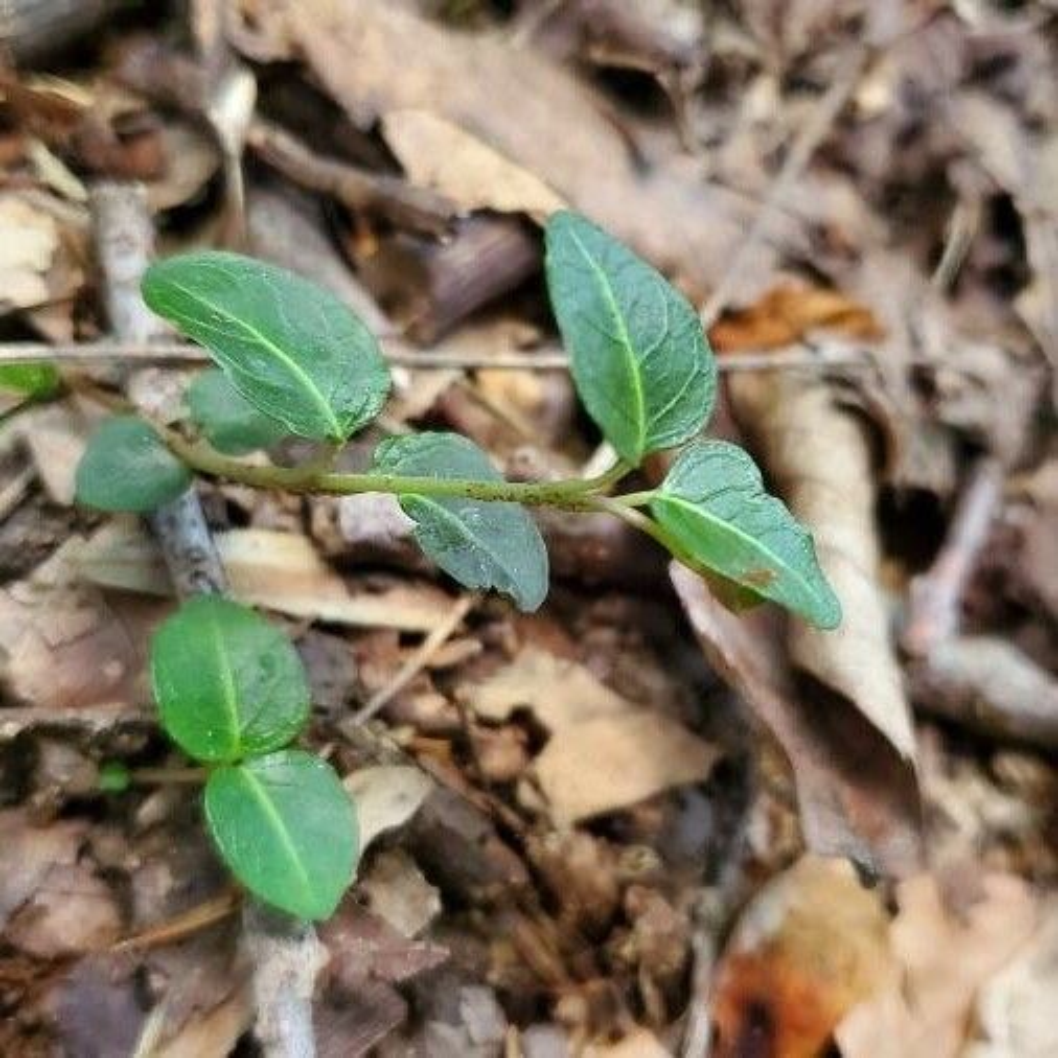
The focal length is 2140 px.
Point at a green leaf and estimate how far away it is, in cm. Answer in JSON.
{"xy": [628, 341], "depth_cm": 14.9}
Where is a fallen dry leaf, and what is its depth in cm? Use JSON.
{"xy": [841, 540], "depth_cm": 18.5}
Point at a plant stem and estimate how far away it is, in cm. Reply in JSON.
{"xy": [389, 481], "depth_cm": 14.6}
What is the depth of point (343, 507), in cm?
17.6
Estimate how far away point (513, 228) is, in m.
0.194
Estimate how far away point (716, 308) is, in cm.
20.1
